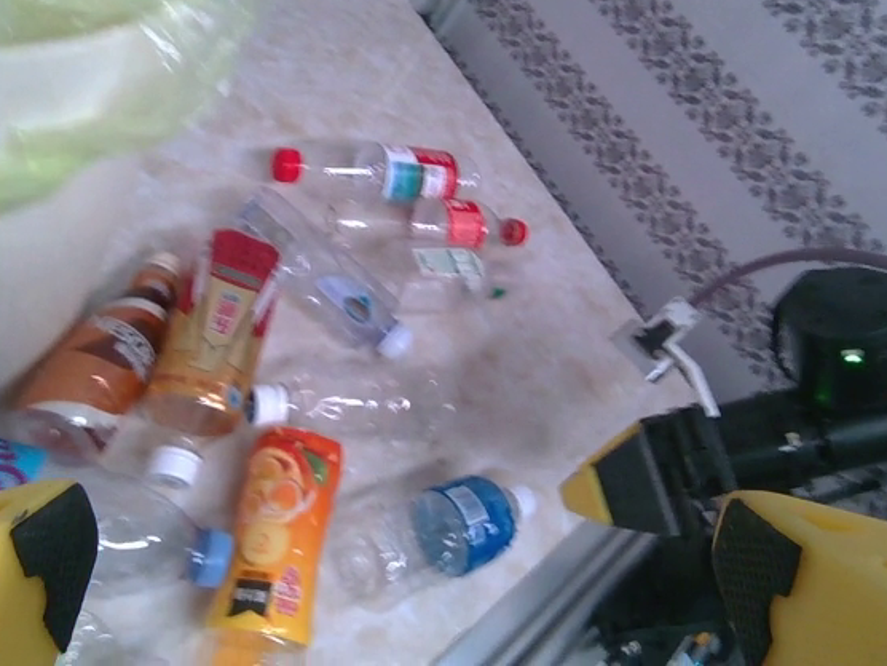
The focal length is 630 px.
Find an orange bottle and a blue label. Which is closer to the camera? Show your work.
Orange bottle: at (96, 374), depth ~ 36.6 cm
Blue label: at (479, 499), depth ~ 45.0 cm
Compare the depths: 36.6 < 45.0
Closer: orange bottle
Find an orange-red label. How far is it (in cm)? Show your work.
Position in the image: (267, 598)
Edge pixels: (258, 634), (302, 430)
Apparent span = sqrt((302 - 258)**2 + (634 - 430)**2) = 209 px
Actual span ~ 12.2 cm
Depth = focal length * actual span / apparent span = 630 * 12.2 / 209 = 36.8 cm
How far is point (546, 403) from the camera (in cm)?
62.6
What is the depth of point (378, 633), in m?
0.428
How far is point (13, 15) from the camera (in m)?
0.167
